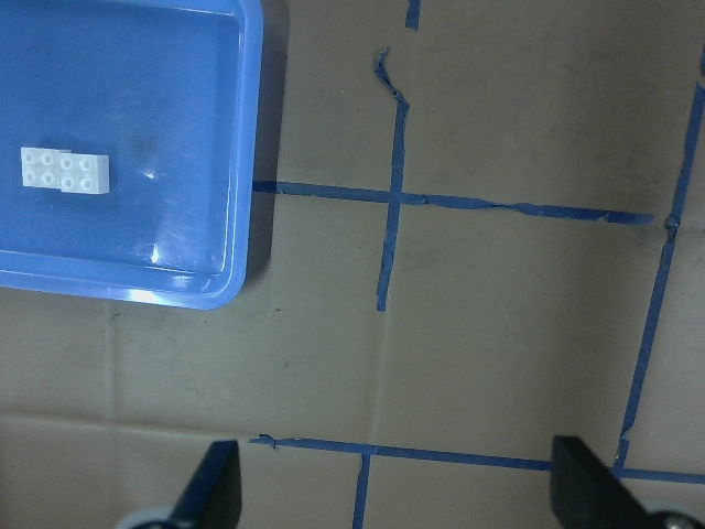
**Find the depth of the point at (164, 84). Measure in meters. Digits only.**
0.417

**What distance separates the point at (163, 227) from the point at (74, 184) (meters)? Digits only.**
0.076

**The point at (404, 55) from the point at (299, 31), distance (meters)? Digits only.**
0.087

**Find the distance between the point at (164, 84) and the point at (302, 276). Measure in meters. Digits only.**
0.195

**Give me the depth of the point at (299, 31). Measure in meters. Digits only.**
0.406

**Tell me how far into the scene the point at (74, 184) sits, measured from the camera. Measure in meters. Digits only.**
0.417

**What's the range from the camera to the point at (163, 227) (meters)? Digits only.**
0.443

